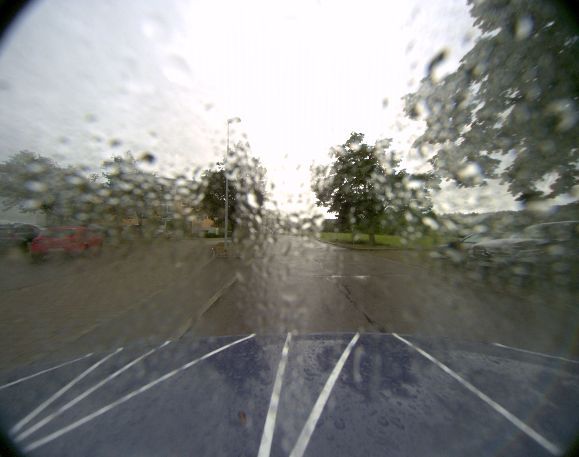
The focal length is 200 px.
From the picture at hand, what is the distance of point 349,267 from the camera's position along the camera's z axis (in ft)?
27.4

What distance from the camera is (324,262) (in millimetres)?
9672

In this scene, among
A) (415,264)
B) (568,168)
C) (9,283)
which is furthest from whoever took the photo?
(415,264)

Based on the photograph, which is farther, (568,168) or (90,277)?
(90,277)

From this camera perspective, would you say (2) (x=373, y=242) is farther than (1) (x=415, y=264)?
Yes

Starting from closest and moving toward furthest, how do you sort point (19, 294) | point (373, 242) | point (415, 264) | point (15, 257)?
1. point (19, 294)
2. point (415, 264)
3. point (15, 257)
4. point (373, 242)

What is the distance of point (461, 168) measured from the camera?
553cm

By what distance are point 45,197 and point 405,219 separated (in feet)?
97.4

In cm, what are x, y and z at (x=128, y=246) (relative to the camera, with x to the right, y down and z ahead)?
(-1235, 118, 1549)

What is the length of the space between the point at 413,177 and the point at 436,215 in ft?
11.1

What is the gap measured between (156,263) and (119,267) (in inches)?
52.4

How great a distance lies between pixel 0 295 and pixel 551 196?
53.8ft

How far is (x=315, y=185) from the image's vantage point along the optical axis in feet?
62.1

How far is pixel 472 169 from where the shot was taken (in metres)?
6.08

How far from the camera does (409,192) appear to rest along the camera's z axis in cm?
1449

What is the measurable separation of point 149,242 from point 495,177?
21.8 metres

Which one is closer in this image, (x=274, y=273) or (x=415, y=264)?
(x=274, y=273)

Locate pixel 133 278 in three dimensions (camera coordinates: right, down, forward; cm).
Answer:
(-535, 162, 690)

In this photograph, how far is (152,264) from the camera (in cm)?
912

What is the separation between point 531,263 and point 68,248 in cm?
1641

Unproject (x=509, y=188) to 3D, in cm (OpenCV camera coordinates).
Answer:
(811, -157, 753)

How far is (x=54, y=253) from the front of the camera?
902cm

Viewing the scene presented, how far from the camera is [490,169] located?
17.7ft
